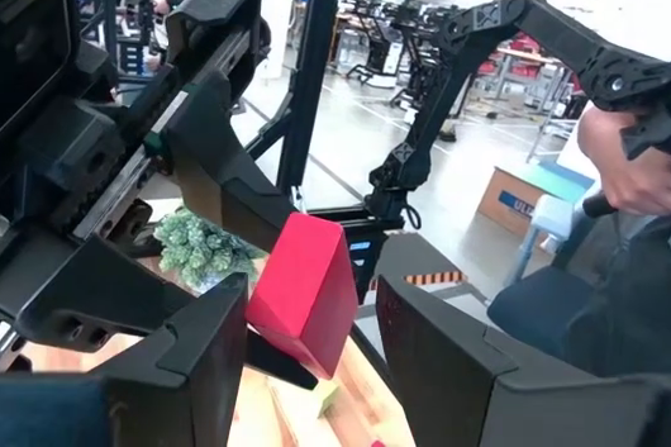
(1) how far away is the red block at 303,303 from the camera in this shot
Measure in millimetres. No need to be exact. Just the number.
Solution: 98
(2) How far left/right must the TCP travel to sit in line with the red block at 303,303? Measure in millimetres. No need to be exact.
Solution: left by 5
